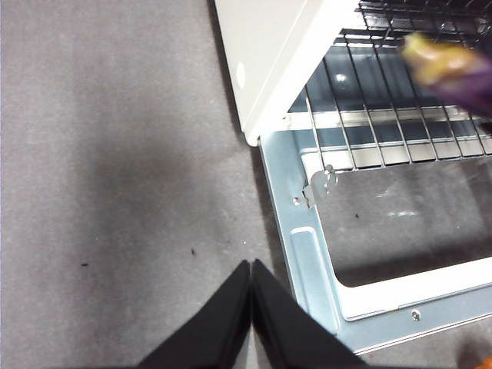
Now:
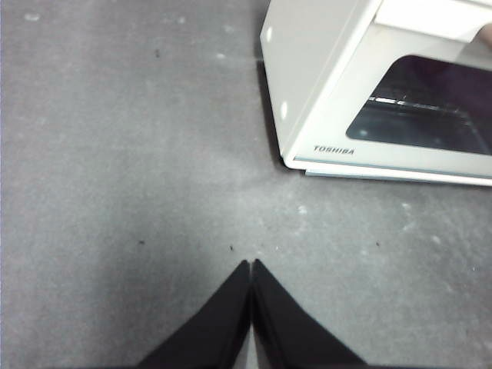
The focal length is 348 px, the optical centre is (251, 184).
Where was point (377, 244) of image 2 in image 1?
[357, 215]
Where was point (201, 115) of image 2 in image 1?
[139, 77]
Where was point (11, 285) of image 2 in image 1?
out of view
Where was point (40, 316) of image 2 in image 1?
out of view
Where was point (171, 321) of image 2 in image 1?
[132, 352]
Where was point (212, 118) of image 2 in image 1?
[153, 79]
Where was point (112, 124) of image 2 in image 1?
[23, 108]
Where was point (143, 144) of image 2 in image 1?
[68, 131]
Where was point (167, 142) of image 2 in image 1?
[98, 123]
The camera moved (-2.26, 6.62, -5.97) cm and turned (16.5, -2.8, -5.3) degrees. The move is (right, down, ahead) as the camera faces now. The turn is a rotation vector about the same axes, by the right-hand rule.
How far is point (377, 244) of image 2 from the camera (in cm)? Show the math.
Same point in image 1: (357, 215)
Lens distortion: small
Corrected for the turn = (357, 215) rotated by (-16.5, 2.8, 5.3) degrees = (376, 335)
Disparity in y = 335 − 244 = 91 px
Pixels from centre = 335 − 184 = 151 px
Depth = (focal length × move down − pixels from centre × move ahead) / disparity = (348 × 6.62 − 151 × (-5.97)) / 91 = (2303.76 − (-901.47)) / 91 = 3205.23 / 91 = 35.2 cm
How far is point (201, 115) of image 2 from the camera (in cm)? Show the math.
Same point in image 1: (139, 77)
Lens distortion: small
Corrected for the turn = (139, 77) rotated by (-16.5, 2.8, 5.3) degrees = (168, 173)
Disparity in y = 173 − 115 = 58 px
Pixels from centre = 173 − 184 = -11 px
Depth = (focal length × move down − pixels from centre × move ahead) / disparity = (348 × 6.62 − (-11) × (-5.97)) / 58 = (2303.76 − 65.67) / 58 = 2238.09 / 58 = 38.6 cm
